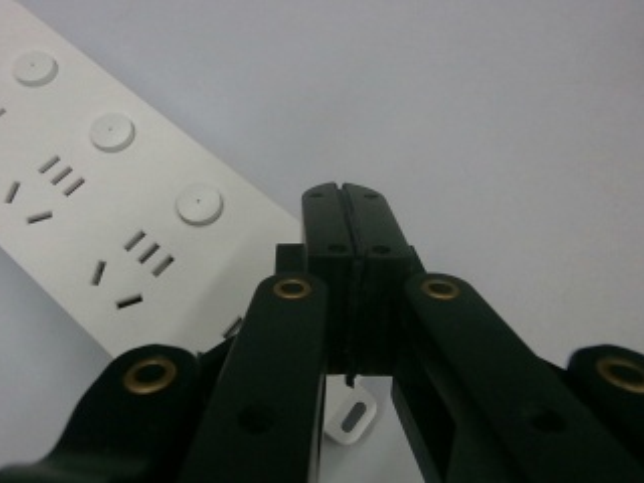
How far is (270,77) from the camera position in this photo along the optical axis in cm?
20.0

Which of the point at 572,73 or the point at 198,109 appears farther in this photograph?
the point at 572,73

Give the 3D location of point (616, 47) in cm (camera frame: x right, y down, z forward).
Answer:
(14.9, -9.9, 22.5)

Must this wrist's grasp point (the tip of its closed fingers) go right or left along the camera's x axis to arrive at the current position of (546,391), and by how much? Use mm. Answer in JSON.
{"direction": "right", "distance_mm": 27}

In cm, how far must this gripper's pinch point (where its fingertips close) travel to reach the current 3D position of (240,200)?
4.6

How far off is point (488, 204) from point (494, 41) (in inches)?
3.65

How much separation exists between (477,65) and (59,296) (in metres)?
0.203

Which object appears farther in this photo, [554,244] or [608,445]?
[554,244]

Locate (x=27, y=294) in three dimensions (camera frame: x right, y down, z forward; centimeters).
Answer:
(-10.9, 2.0, 15.6)

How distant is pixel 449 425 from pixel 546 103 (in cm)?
18.8

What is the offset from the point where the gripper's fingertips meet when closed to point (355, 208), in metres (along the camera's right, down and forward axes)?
(0.006, -0.003, -0.006)

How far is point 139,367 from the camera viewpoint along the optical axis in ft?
0.203

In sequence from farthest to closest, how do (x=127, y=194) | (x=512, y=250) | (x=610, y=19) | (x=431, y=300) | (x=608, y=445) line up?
1. (x=610, y=19)
2. (x=512, y=250)
3. (x=127, y=194)
4. (x=431, y=300)
5. (x=608, y=445)

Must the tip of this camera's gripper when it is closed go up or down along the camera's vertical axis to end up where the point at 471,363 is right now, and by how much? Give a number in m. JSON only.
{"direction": "down", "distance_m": 0.022}

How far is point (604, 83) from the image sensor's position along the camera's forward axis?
0.215 meters

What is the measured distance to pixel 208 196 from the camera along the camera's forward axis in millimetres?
141

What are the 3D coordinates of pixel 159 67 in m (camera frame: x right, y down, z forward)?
(-0.075, -0.080, 0.198)

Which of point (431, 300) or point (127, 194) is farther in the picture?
point (127, 194)

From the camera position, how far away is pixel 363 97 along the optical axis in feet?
0.657

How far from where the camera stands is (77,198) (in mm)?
139

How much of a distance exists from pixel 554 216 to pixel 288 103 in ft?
0.406

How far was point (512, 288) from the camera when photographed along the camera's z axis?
172mm

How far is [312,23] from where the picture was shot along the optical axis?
215 millimetres

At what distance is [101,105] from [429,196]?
0.429ft

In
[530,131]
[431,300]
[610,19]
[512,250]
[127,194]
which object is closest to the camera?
[431,300]

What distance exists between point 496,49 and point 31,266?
0.725 feet

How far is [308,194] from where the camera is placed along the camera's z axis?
0.111 metres
